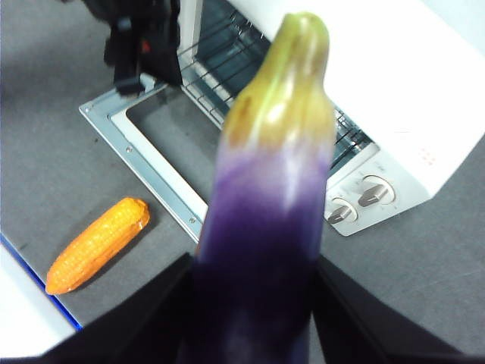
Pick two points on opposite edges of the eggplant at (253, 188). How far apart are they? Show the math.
Physical span ≈ 3.4 cm
Edges: (213, 184), (323, 197)
Span in the image = √((323 - 213)² + (197 - 184)²) = 111 px
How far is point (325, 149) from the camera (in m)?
0.10
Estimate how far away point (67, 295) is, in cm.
39.1
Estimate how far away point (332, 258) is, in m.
0.48
